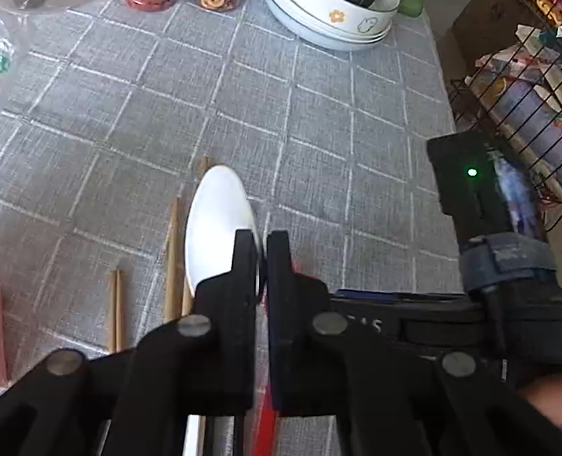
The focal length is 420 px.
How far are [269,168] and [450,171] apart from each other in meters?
0.196

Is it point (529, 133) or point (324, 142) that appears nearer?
point (324, 142)

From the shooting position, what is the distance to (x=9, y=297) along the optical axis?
225 millimetres

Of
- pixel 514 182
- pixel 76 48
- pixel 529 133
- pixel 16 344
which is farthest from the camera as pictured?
pixel 529 133

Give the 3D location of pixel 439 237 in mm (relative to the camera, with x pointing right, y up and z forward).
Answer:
(155, -14, 388)

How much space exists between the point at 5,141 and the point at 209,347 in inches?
10.74

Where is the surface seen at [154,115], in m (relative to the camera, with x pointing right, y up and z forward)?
(-0.105, 0.091, 0.324)

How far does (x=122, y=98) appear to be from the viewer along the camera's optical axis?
31.8cm

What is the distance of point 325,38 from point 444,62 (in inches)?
32.97

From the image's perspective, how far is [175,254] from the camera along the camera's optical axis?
0.280 metres

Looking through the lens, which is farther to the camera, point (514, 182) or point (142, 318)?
point (142, 318)

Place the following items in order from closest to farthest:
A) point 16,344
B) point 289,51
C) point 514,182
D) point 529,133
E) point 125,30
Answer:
point 514,182 → point 16,344 → point 125,30 → point 289,51 → point 529,133

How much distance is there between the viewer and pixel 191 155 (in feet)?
1.059

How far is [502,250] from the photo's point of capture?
0.152 meters

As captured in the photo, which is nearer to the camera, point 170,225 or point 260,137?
point 170,225

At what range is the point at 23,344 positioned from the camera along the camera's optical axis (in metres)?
0.217

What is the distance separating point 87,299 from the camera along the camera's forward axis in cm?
24.7

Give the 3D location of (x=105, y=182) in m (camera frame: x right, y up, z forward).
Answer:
(-0.127, 0.030, 0.283)

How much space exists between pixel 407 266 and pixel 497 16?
1.011m

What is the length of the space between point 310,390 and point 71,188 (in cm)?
25.4

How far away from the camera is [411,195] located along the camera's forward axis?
1.303ft

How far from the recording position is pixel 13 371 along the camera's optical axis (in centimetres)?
20.7

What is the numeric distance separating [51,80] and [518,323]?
0.361 m
